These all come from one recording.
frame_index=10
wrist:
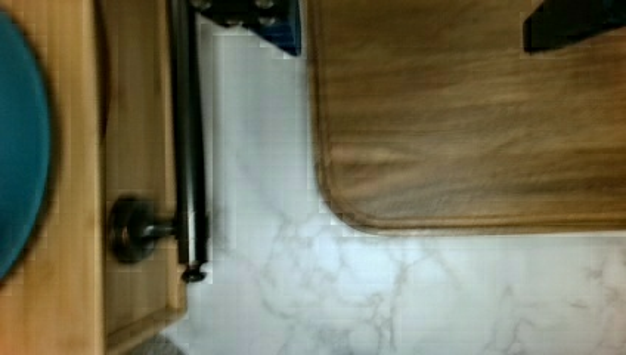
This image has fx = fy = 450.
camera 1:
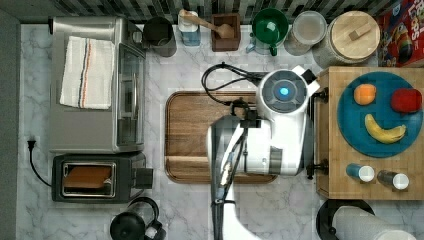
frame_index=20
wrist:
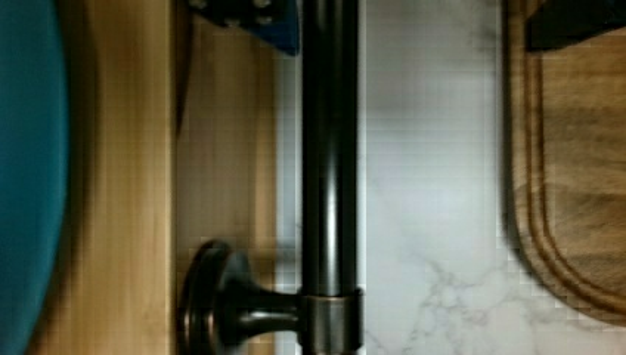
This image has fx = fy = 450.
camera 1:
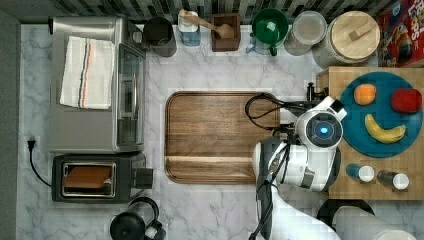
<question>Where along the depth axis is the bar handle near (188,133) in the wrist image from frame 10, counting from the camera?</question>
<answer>~32.1 centimetres</answer>
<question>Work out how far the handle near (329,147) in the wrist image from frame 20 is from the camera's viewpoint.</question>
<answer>~16.5 centimetres</answer>
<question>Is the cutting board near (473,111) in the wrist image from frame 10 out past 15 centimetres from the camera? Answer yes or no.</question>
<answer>Yes</answer>
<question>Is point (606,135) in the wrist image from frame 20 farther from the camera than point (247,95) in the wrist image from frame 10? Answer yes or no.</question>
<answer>No</answer>
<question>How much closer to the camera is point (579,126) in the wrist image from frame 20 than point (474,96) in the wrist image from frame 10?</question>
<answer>14.7 centimetres</answer>
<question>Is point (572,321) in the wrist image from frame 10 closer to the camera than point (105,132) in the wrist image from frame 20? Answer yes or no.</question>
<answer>No</answer>
